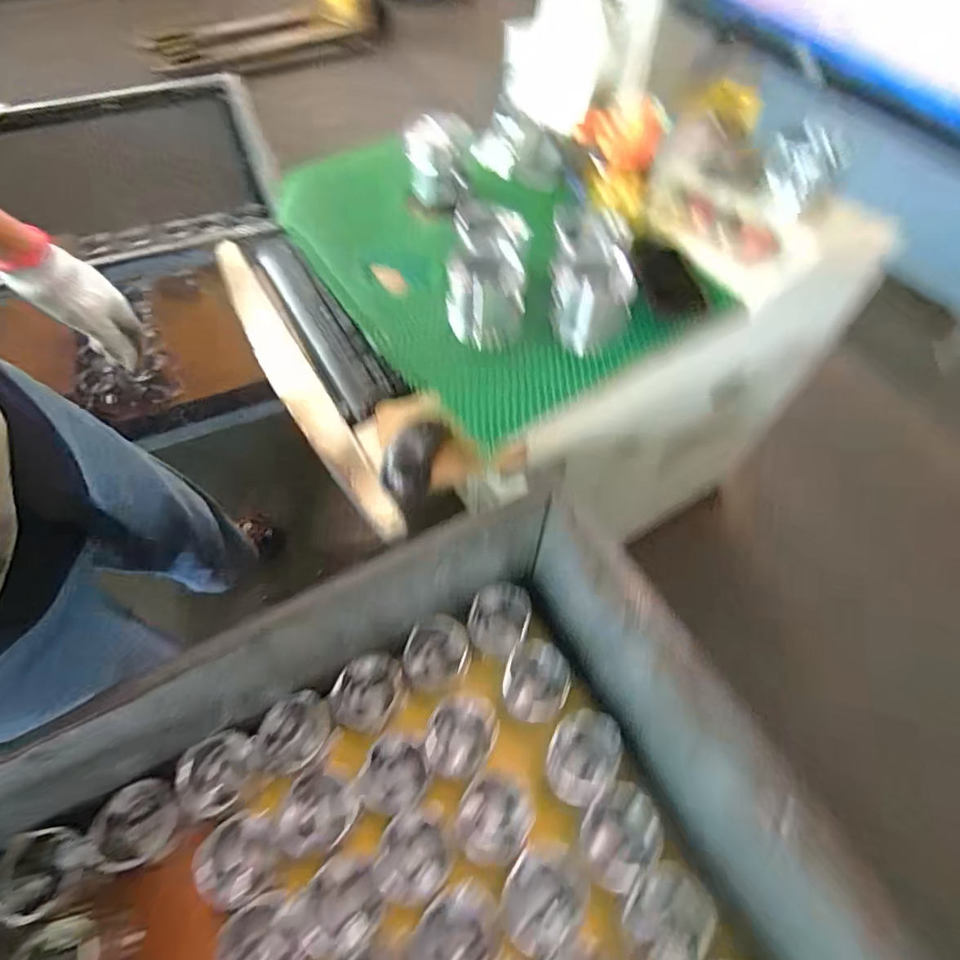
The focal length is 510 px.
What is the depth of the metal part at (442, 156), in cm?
76.0
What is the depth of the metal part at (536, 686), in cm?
72.1
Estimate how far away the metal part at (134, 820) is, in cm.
62.7
